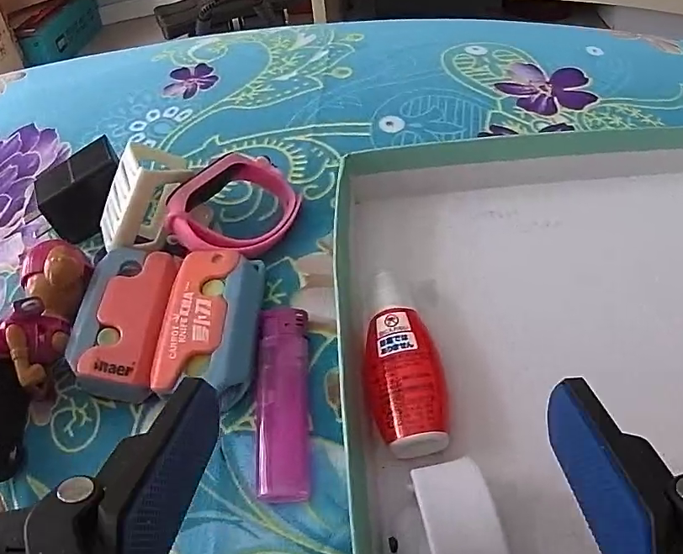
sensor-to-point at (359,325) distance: 200 millimeters
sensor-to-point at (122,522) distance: 69 millimeters
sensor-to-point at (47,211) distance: 242 millimeters
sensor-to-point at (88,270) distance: 227 millimeters
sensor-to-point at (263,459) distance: 175 millimeters
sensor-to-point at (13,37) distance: 1186 millimeters
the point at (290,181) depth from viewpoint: 274 millimeters
